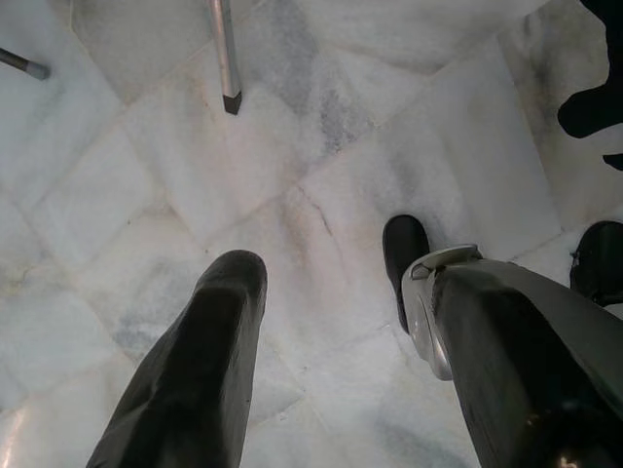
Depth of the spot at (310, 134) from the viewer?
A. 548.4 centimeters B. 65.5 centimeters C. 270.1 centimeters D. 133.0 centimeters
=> B
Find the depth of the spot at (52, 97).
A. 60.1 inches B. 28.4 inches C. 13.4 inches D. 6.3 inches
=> B
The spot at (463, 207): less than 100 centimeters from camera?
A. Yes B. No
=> A
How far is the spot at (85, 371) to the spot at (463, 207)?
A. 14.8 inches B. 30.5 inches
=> B
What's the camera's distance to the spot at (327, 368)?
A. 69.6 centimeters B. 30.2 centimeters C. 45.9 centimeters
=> A
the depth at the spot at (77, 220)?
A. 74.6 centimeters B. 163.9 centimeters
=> A
